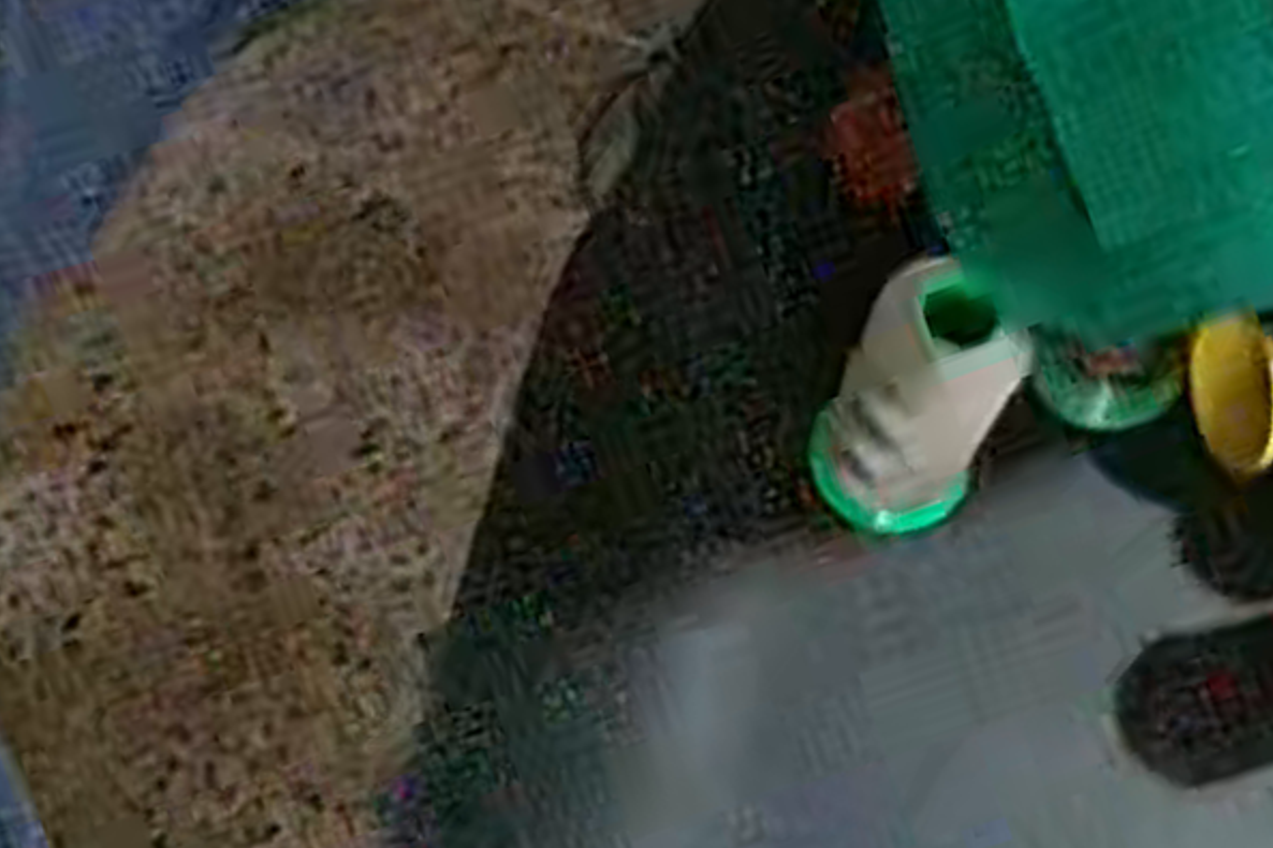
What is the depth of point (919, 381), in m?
0.577
